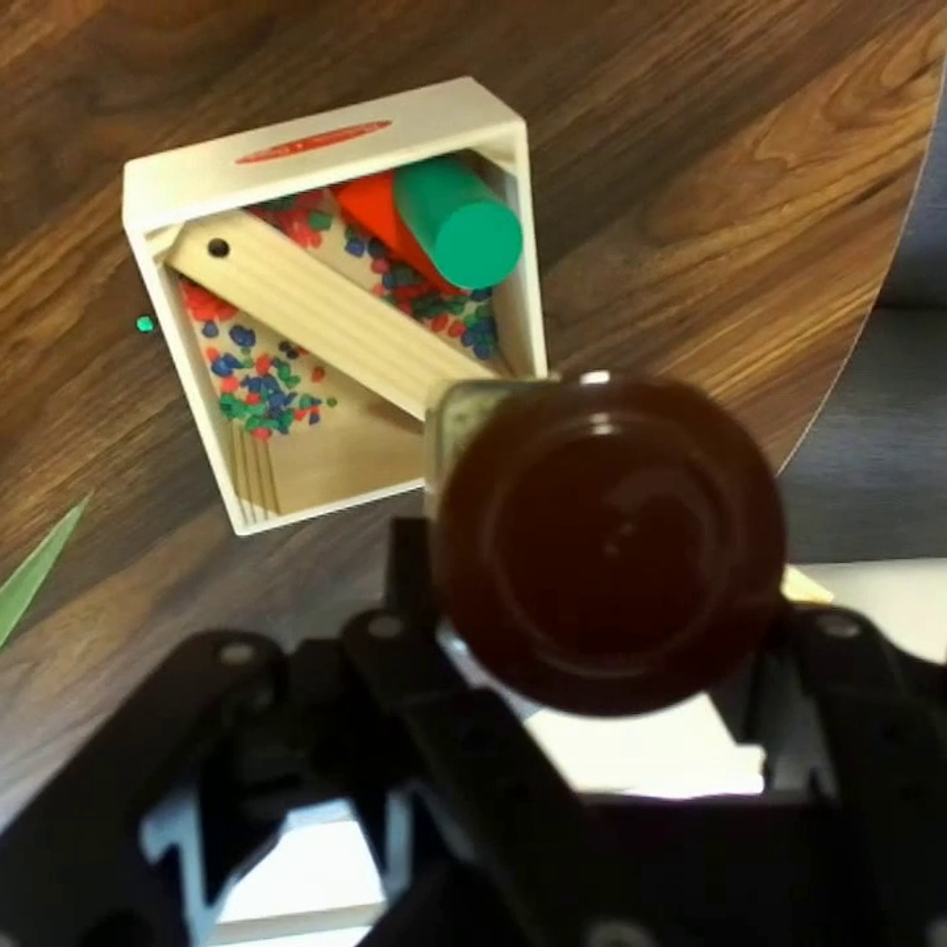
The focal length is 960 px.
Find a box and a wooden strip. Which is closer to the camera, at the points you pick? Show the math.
Box: pixel (312, 458), depth ≈ 41.0 cm
Wooden strip: pixel (266, 274), depth ≈ 34.0 cm
Comparison: 34.0 < 41.0
Closer to the camera: wooden strip
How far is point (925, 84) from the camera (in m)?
0.39
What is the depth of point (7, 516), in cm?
42.6
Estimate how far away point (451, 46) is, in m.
0.35
